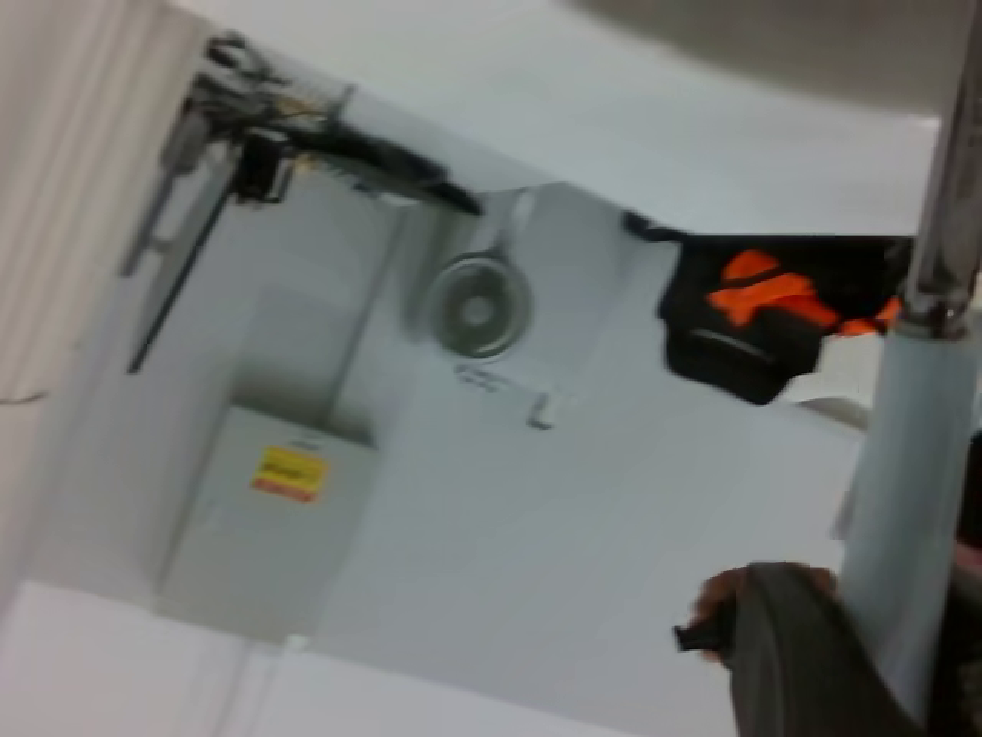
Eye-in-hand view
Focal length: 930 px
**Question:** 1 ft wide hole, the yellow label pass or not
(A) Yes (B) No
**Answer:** A

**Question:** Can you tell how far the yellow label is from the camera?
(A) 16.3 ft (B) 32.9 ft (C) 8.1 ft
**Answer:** C

